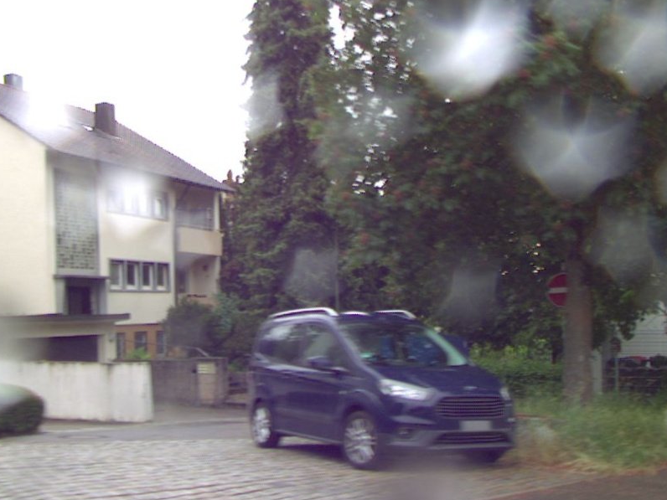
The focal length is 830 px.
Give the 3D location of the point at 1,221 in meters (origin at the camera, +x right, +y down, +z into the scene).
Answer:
(-11.25, -0.99, 27.11)

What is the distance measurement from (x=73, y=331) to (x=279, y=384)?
576 inches

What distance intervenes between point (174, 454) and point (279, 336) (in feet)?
7.39

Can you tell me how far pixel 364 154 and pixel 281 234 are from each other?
51.6 ft

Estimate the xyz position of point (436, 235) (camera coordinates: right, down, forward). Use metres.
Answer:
(1.64, -0.20, 14.17)

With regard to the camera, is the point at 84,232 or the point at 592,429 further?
the point at 84,232

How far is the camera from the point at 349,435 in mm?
8752

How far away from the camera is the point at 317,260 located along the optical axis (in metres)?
26.8

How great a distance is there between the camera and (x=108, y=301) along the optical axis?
28725mm

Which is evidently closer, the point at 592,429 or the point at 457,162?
the point at 592,429

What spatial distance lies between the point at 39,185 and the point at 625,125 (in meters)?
19.1

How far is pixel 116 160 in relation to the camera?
93.0 feet

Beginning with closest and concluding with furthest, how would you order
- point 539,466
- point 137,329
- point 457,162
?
point 539,466 < point 457,162 < point 137,329

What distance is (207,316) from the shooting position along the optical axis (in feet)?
85.7

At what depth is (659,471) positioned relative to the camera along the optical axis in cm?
886

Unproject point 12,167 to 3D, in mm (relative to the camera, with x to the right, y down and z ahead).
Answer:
(-10709, -2683, 26947)

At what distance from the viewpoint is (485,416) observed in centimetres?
838

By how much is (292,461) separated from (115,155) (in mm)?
22367

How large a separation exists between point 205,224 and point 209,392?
40.5ft

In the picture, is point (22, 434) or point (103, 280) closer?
point (22, 434)

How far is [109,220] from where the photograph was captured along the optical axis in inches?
1149

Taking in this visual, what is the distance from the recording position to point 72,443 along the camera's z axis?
31.8 feet

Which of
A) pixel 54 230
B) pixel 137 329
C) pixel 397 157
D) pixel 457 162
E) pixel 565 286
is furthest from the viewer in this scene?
pixel 137 329
